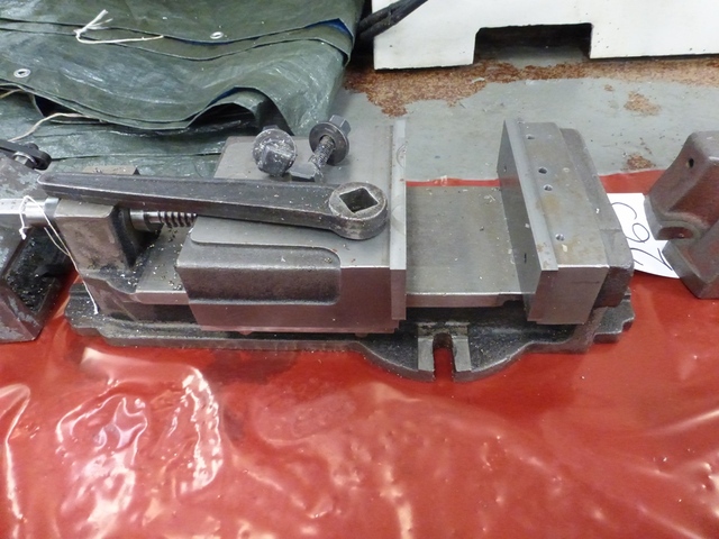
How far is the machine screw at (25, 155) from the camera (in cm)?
48.9
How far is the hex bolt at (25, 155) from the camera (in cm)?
48.9
